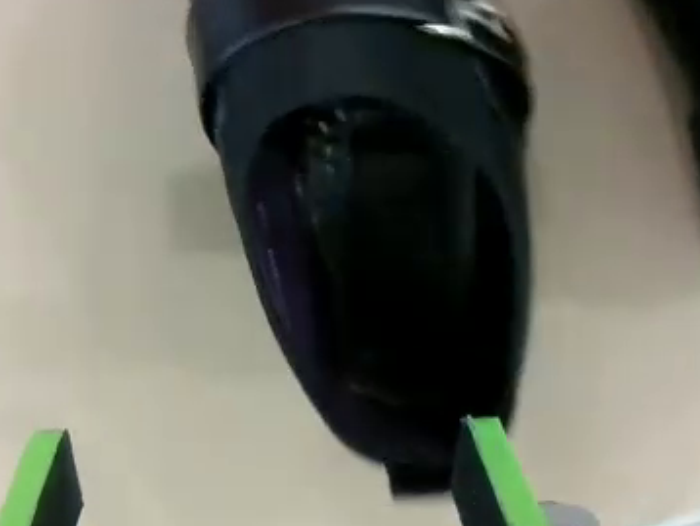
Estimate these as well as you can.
The spot at [585, 415] appears at a camera distance of 0.286m.
The camera depth at the spot at [562, 178] is 0.247m.
The estimated depth of the spot at [542, 294] from the camera is 0.264m.
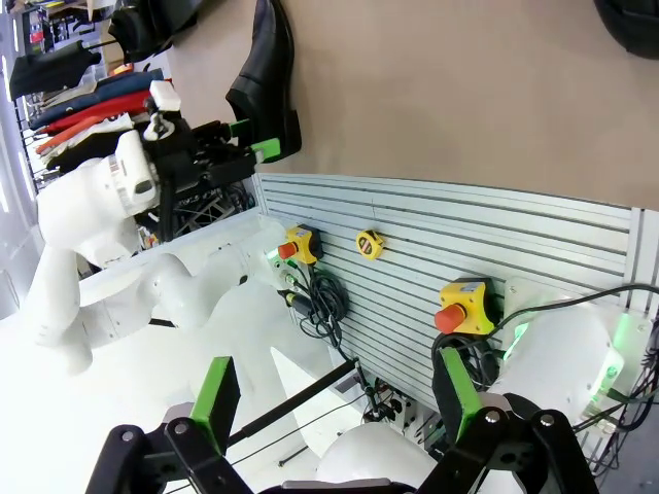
The spot at [519, 81] appears at a camera distance of 0.283m.
The camera depth at the spot at [285, 385] is 1.431m.
The estimated depth of the spot at [147, 394] from the camera is 1.413m.
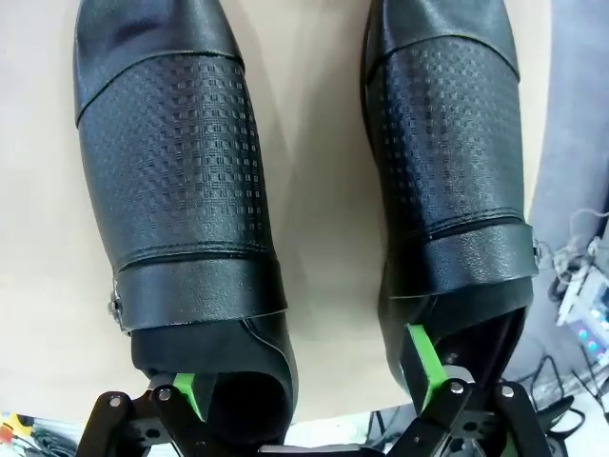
The spot at [275, 19] appears at a camera distance of 0.143m.
The camera depth at the spot at [229, 90] is 0.125m.
The estimated depth of the spot at [116, 340] from the camera is 0.239m.
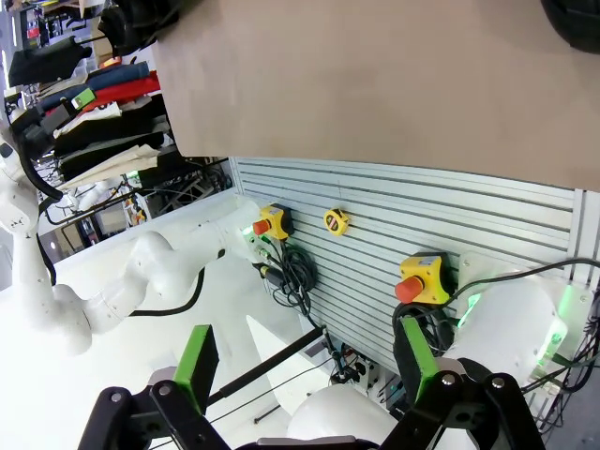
The spot at [301, 220] appears at a camera distance of 0.916m.
The camera depth at the spot at [297, 368] is 1.180m.
The estimated depth of the spot at [307, 93] from the camera is 0.486m.
